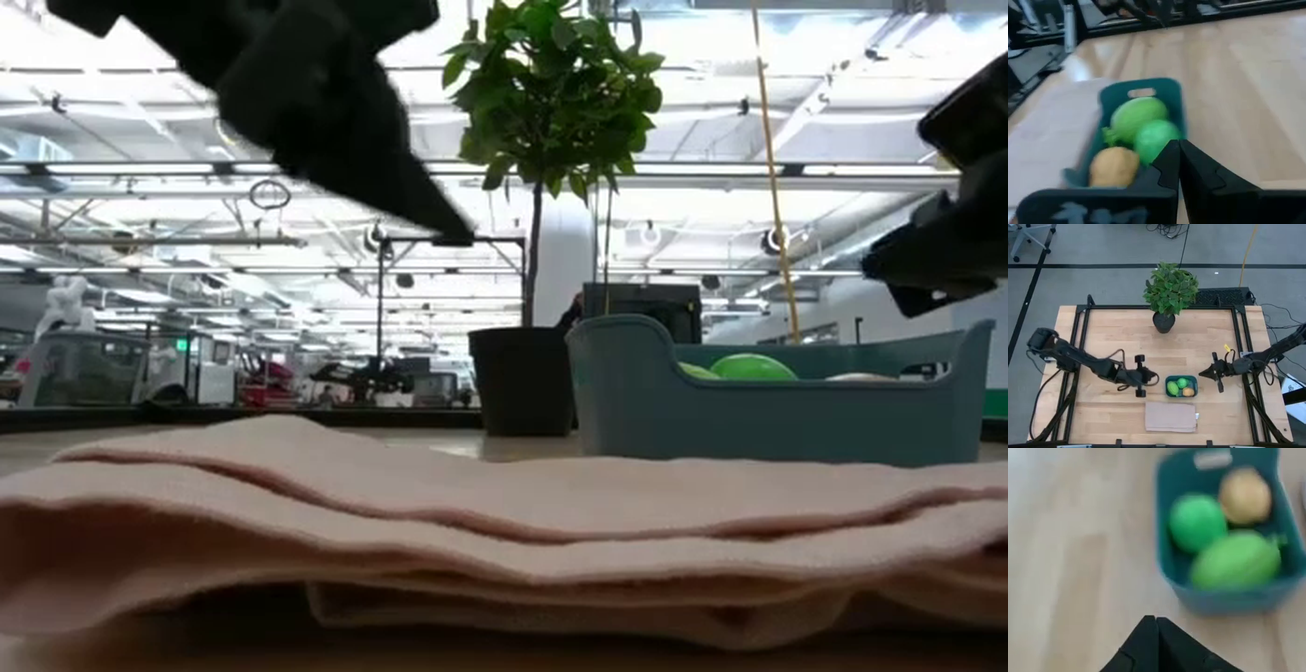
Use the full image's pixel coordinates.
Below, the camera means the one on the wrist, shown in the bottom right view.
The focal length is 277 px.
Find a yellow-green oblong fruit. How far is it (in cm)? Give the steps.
Location: (1236, 560)
Endpoints: (1194, 560), (1280, 560)
Apparent size = 1280 - 1194 = 86 px
Actual size ≈ 5.9 cm
Depth = focal length * actual size / apparent size = 277 * 5.9 / 86 = 19.0 cm
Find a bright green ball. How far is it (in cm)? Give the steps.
Location: (1196, 521)
Endpoints: (1171, 535), (1220, 505)
Apparent size = sqrt((1220 - 1171)^2 + (535 - 505)^2) = 57 px
Actual size ≈ 4.2 cm
Depth = focal length * actual size / apparent size = 277 * 4.2 / 57 = 20.4 cm
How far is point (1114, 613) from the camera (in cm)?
24.0
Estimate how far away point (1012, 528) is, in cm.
33.3
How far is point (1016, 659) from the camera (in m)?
0.24
